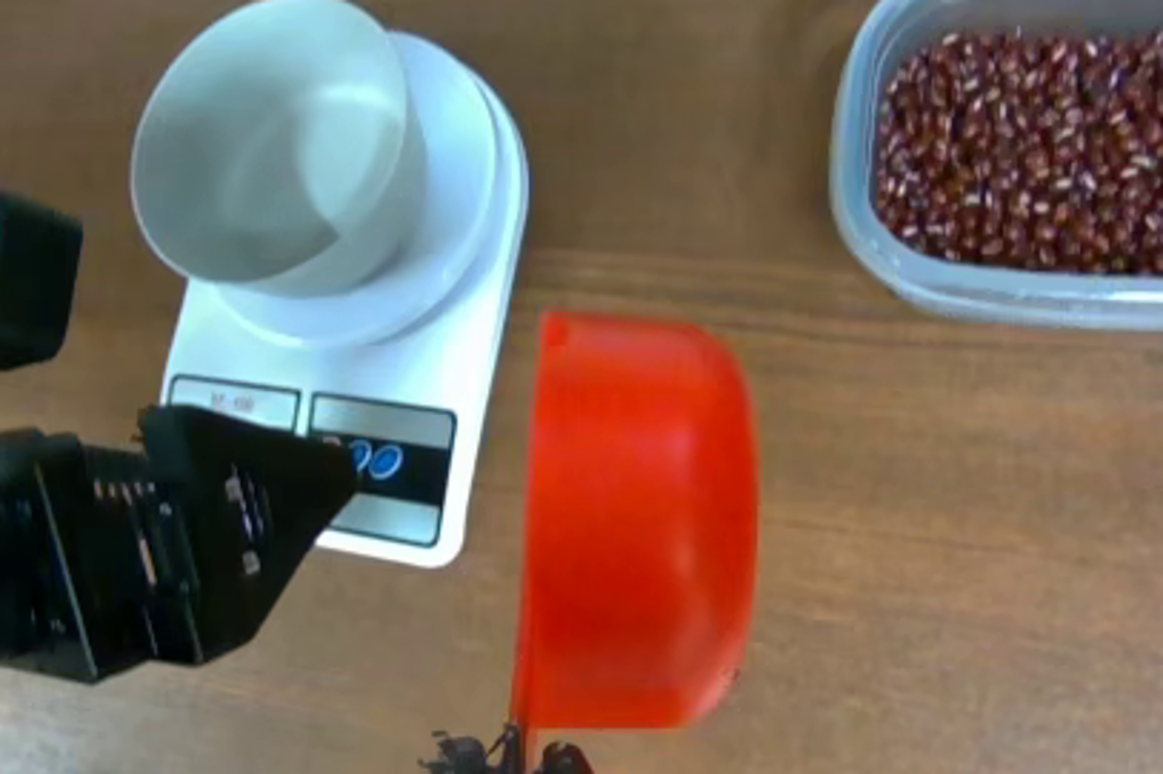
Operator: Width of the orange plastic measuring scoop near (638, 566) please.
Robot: My estimate is 0.025 meters.
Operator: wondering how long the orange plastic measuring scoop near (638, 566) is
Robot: Around 0.045 meters, longest side.
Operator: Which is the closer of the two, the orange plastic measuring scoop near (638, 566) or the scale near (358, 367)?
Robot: The orange plastic measuring scoop is closer to the camera.
